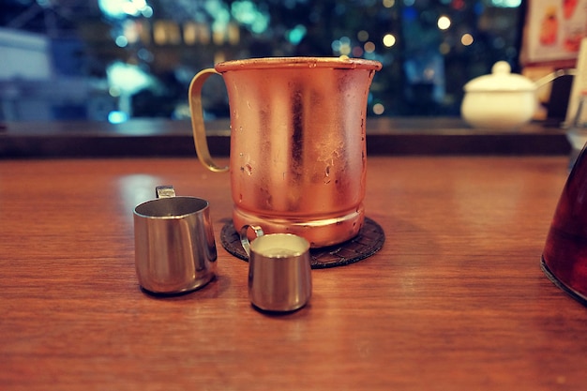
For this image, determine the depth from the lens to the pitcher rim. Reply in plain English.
About 28 centimeters.
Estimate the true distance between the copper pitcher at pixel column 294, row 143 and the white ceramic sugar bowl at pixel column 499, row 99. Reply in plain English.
I get 44 centimeters.
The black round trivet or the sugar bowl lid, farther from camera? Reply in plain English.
The sugar bowl lid is farther.
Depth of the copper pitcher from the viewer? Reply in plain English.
Around 29 centimeters.
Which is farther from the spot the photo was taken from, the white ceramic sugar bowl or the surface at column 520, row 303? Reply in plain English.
The white ceramic sugar bowl.
